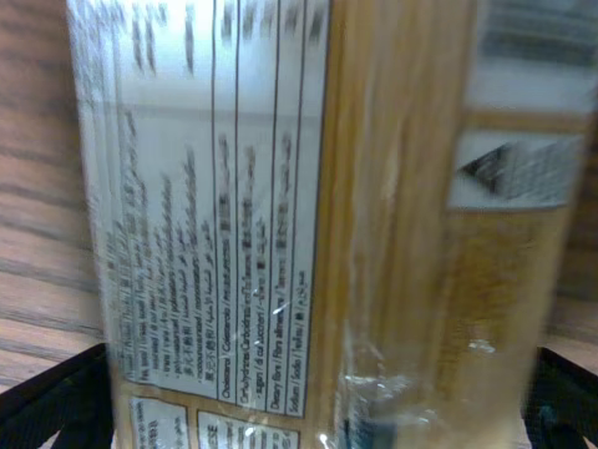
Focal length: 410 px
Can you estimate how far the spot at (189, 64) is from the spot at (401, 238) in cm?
4.1cm
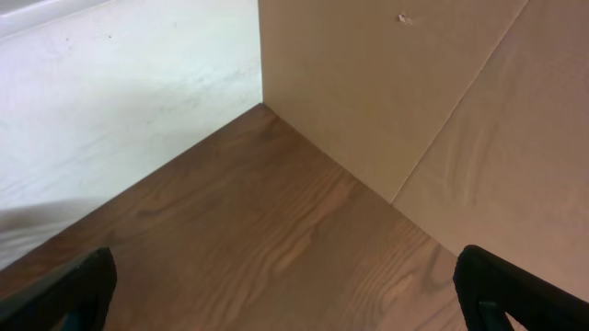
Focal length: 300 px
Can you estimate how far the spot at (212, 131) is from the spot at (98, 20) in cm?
35.2cm
